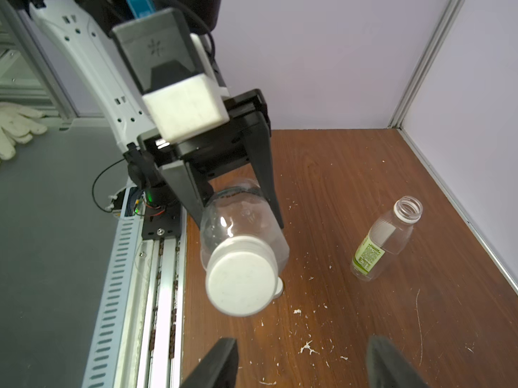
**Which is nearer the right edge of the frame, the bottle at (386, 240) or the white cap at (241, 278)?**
the bottle

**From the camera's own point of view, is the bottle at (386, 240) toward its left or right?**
right

